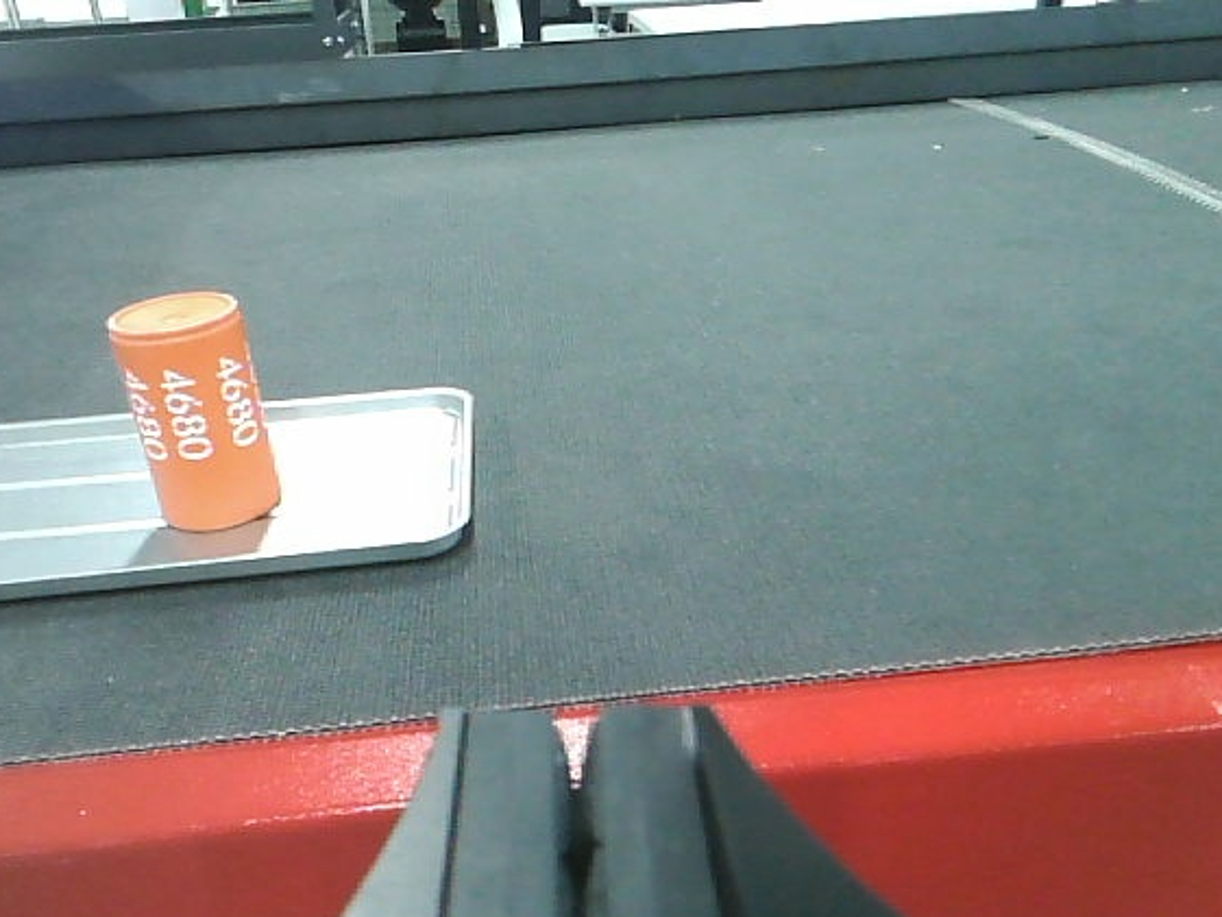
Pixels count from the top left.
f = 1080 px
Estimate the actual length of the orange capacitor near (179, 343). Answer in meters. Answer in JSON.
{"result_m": 0.089}
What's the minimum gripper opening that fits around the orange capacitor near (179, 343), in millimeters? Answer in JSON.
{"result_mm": 44}
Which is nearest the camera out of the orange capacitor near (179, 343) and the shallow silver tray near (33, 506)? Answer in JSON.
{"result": "orange capacitor"}
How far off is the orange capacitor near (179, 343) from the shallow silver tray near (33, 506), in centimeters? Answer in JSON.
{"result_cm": 11.5}
